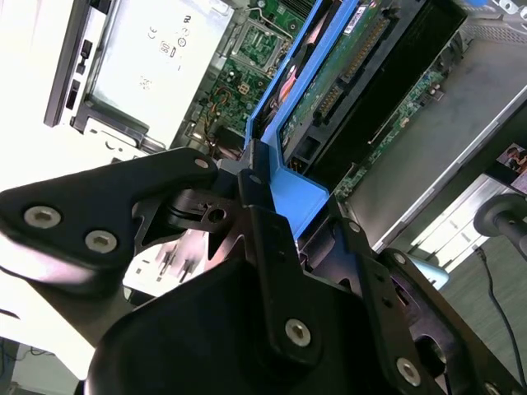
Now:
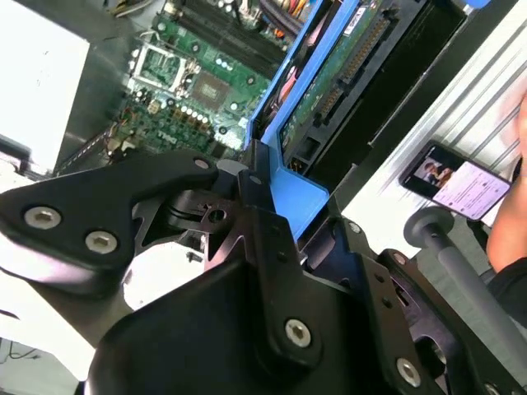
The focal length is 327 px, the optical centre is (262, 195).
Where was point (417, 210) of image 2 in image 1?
[490, 197]
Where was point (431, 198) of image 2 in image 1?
[509, 185]
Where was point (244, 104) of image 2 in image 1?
hidden
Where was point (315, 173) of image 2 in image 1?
moved
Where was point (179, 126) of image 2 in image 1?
hidden
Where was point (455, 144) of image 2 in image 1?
out of view
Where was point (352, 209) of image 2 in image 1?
hidden
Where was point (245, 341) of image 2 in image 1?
on the gripper
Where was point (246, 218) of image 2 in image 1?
on the gripper
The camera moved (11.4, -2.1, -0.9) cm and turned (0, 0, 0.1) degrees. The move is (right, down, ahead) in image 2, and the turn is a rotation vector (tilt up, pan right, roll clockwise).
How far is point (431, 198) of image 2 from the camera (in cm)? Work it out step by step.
Match in image 1: (509, 185)
Lens distortion: small
Without the rotation = (509, 185) rotated by (0, 0, -0.1) degrees = (509, 185)
Shift in x = 509 − 431 = 78 px
Pixels from centre = 509 − 262 = 247 px
Depth = (focal length × move right − pixels from centre × move ahead) ÷ shift = (327 × 11.4 − 247 × (-0.9)) ÷ 78 = (3727.8 − (-222.3)) ÷ 78 = 3950.1 ÷ 78 = 50.6 cm
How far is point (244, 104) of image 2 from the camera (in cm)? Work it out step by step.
Match in image 1: hidden, so can't triangulate
Estimated depth ≈ 41.9 cm
